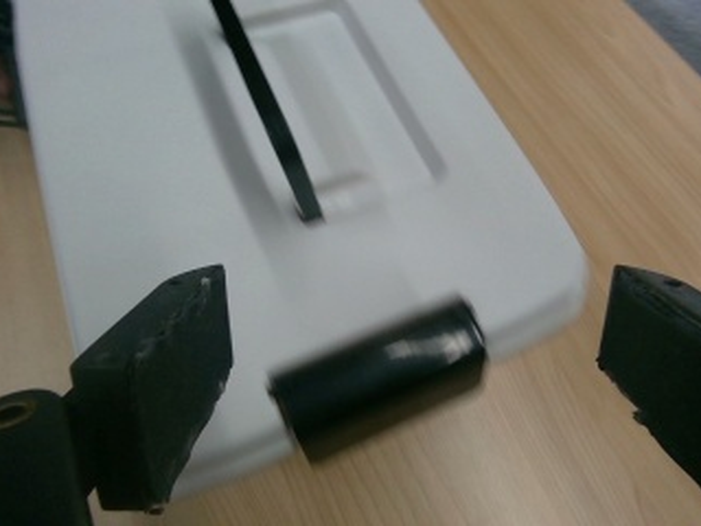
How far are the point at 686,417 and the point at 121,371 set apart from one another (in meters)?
0.085

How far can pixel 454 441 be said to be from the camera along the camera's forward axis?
0.914ft

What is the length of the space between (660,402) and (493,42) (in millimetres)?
400

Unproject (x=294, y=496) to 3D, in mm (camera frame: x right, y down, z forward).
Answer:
(-31, 131, 268)

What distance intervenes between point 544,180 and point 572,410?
16.7 centimetres

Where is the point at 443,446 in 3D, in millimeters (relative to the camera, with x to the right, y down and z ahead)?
(55, 108, 278)

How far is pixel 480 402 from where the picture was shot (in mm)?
287

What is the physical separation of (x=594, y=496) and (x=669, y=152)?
0.267 meters

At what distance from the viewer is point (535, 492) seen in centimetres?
26.8

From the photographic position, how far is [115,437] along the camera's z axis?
0.067 meters

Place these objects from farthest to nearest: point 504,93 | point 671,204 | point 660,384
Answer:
point 504,93
point 671,204
point 660,384

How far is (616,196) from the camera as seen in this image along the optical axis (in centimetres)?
34.6

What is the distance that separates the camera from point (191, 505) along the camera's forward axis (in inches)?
10.50

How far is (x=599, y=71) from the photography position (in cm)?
39.5

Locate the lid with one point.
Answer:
(132, 165)

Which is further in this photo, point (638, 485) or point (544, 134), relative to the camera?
point (544, 134)

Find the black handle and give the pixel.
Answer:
[266, 112]

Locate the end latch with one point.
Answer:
(382, 373)

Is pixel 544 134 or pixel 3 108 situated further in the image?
pixel 544 134

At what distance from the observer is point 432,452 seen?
0.906ft
